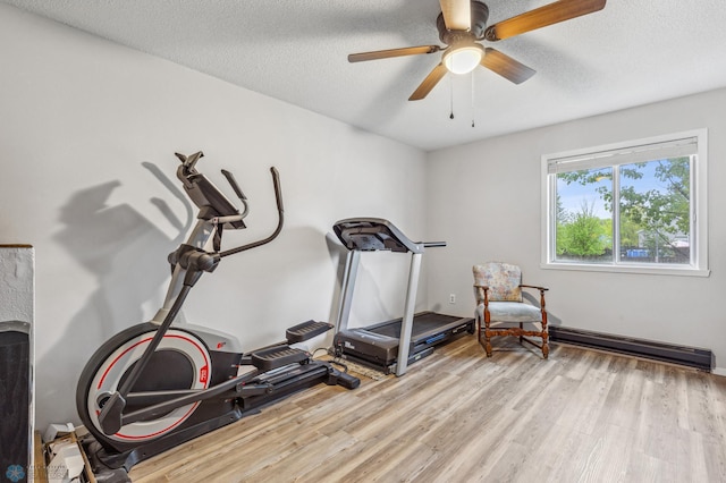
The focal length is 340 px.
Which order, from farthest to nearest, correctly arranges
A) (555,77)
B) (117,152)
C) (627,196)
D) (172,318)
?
1. (627,196)
2. (555,77)
3. (117,152)
4. (172,318)

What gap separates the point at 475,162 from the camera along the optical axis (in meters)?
4.46

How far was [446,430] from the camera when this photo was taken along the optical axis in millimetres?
2117

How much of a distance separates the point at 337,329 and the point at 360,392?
2.84 feet

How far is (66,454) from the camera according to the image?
1.64 meters

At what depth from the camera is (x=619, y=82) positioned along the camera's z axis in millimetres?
2809

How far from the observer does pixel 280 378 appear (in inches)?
98.0

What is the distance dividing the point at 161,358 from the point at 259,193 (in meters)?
1.51

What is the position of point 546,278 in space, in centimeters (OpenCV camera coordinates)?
(209, 42, 390)

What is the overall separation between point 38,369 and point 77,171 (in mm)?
1154

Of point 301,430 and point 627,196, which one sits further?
point 627,196

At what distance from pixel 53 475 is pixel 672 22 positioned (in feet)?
13.1

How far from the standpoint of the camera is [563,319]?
3.79 m

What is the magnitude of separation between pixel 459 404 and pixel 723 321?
253cm

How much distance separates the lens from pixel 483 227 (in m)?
4.39

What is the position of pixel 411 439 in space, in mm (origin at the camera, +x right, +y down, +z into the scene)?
(285, 1170, 2023)

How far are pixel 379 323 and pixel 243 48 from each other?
121 inches

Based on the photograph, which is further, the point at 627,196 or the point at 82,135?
the point at 627,196

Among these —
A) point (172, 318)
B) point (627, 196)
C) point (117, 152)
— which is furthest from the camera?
point (627, 196)

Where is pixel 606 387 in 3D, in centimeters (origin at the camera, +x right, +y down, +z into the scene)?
(192, 115, 271)

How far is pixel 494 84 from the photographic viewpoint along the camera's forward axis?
9.32 ft

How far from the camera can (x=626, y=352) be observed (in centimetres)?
336

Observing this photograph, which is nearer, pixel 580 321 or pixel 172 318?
pixel 172 318
